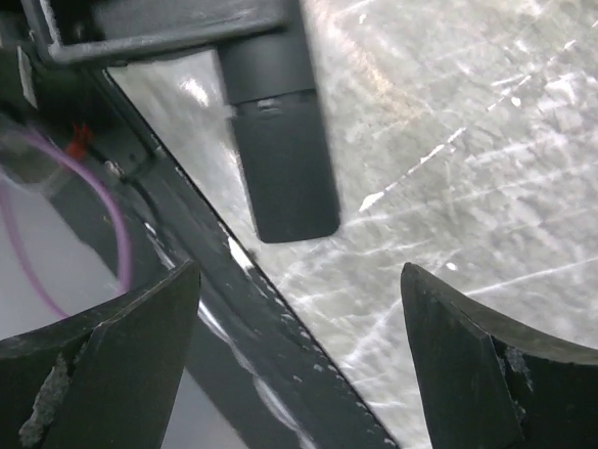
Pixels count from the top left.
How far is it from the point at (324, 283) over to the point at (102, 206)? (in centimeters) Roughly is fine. 22
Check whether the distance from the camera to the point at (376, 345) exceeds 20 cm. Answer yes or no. Yes.
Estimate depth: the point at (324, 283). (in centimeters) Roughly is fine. 36
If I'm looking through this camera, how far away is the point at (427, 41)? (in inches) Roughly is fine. 13
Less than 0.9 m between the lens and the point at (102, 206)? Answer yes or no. Yes.
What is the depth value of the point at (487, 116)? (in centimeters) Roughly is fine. 32
